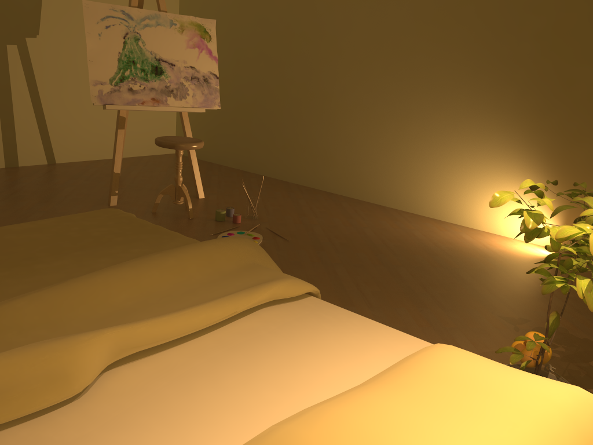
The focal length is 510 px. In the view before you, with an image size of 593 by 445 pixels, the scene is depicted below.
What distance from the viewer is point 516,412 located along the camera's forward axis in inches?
35.5

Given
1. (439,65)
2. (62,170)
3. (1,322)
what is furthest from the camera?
(62,170)

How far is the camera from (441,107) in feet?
13.8

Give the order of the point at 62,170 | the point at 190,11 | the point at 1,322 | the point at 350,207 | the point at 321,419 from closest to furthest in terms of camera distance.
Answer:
the point at 321,419, the point at 1,322, the point at 350,207, the point at 62,170, the point at 190,11

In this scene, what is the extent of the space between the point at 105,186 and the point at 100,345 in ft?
11.7

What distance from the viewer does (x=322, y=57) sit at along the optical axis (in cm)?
480

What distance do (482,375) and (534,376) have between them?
13 cm

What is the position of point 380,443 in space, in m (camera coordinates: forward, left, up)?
(0.81, -0.13, -0.35)

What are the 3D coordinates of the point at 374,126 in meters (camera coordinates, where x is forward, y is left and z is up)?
(4.60, -0.70, 0.86)

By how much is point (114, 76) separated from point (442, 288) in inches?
107

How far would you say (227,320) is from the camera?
1.51 meters

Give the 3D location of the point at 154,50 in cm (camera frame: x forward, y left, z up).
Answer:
(392, 109, 131)

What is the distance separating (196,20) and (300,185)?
6.08 feet

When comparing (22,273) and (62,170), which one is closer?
(22,273)

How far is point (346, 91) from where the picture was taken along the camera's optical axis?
4.71 meters

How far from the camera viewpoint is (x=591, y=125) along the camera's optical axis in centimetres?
358

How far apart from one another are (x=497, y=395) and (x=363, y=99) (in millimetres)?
3948

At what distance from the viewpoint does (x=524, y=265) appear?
3.43m

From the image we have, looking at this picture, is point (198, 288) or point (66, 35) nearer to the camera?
point (198, 288)

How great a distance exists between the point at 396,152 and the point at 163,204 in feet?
6.70

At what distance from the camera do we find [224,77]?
5593 mm

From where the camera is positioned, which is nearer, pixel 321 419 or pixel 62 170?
pixel 321 419

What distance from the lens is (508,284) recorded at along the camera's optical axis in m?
3.06
